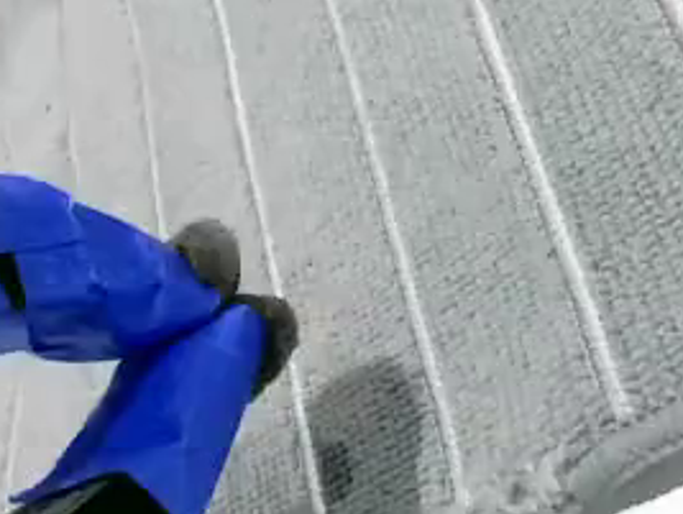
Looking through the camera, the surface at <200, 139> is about 0.204 metres away.
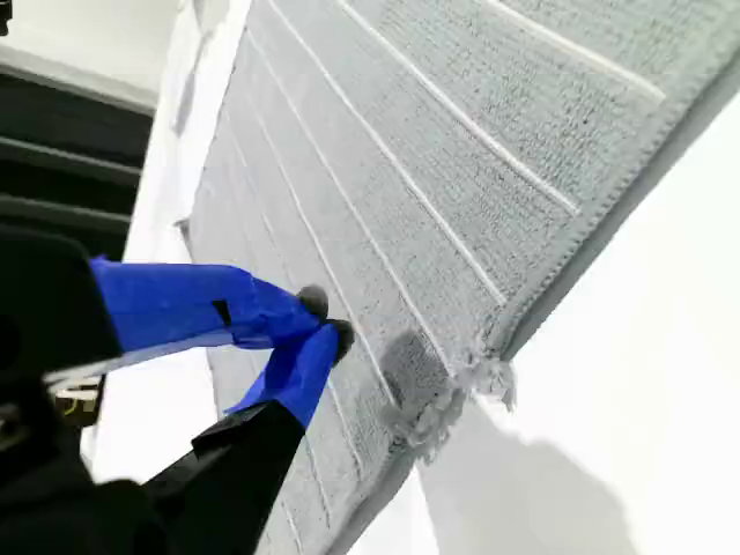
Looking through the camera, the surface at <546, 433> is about 0.108 metres away.
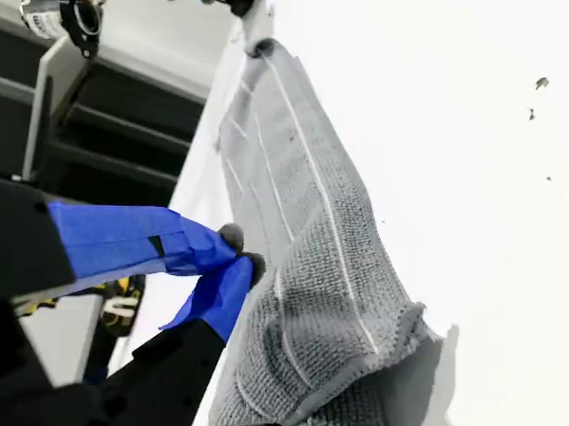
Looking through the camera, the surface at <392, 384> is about 0.136 metres away.
